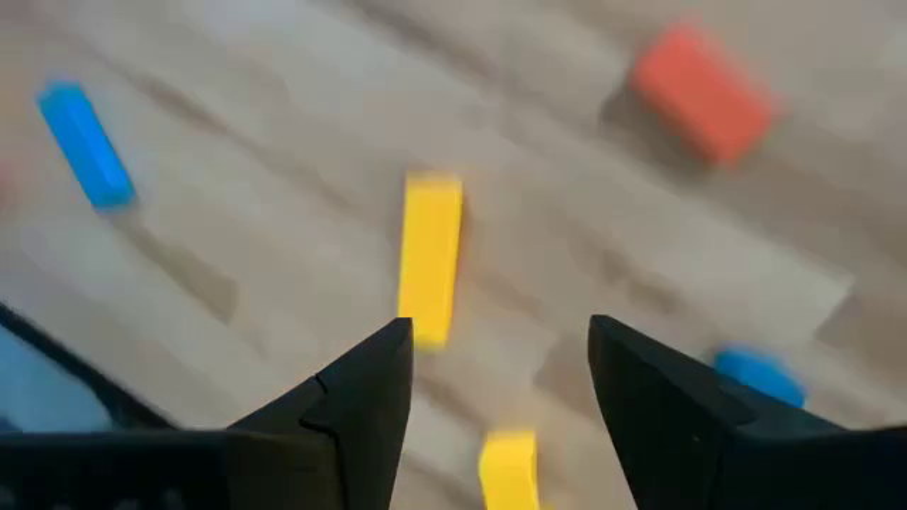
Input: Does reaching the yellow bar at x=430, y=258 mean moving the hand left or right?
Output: left
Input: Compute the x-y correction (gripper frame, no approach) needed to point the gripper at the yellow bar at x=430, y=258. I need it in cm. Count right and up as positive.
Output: (-2.8, -3.4)
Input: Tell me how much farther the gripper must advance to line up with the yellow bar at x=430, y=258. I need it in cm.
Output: 14.1
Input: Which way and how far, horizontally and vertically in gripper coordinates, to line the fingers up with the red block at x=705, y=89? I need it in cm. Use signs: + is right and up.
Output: (9.7, 5.4)
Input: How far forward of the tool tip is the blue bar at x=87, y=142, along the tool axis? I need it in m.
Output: 0.214
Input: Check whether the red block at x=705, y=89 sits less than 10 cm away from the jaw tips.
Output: No
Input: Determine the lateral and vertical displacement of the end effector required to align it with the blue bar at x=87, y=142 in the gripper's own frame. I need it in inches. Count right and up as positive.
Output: (-10.2, 0.8)
